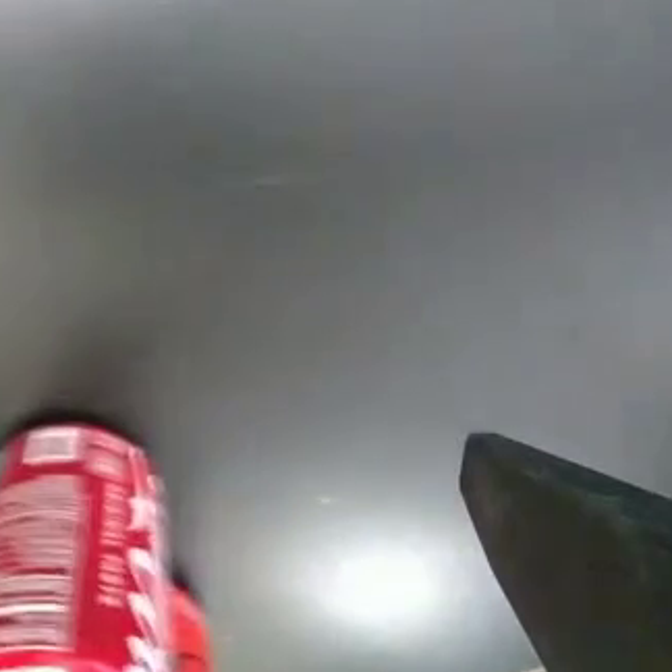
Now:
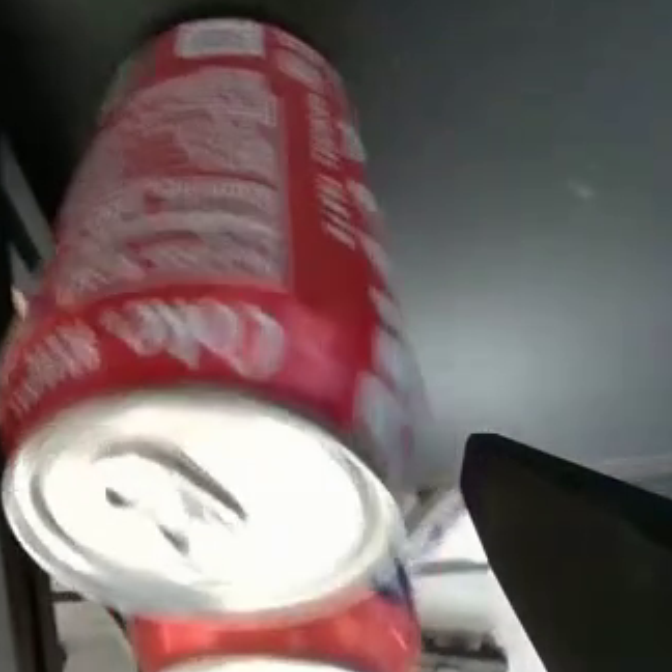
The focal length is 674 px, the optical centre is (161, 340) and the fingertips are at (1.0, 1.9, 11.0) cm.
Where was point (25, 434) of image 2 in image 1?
out of view
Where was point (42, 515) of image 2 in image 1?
out of view
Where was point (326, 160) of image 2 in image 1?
[112, 541]
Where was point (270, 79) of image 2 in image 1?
[80, 479]
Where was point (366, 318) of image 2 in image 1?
[122, 660]
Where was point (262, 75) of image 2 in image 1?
[75, 477]
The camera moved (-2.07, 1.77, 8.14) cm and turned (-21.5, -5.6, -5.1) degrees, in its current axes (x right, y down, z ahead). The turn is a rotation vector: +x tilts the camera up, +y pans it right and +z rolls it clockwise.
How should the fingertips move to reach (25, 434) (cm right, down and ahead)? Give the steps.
In image 1: out of view, so can't triangulate
Estimated depth ≈ 9.3 cm
Right of the camera = (x - centre x) * depth / focal length = (25 - 161) * 9.3 / 674 = -1.9 cm
Down from the camera = (y - centre y) * depth / focal length = (434 - 340) * 9.3 / 674 = 1.3 cm
Offset = (right, down, depth) - fingertips = (-1.9, 1.3, 9.3) - (1.0, 1.9, 11.0) = (-2.9, -0.6, -1.7) cm
Would the fingertips close on that exact spot? maybe
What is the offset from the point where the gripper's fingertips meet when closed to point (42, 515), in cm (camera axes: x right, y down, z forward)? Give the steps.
In image 1: out of view, so can't triangulate
Estimated depth ≈ 10.1 cm
Right of the camera = (x - centre x) * depth / focal length = (42 - 161) * 10.1 / 674 = -1.8 cm
Down from the camera = (y - centre y) * depth / focal length = (515 - 340) * 10.1 / 674 = 2.6 cm
Offset = (right, down, depth) - fingertips = (-1.8, 2.6, 10.1) - (1.0, 1.9, 11.0) = (-2.8, 0.7, -0.9) cm
Would the fingertips close on that exact spot? maybe
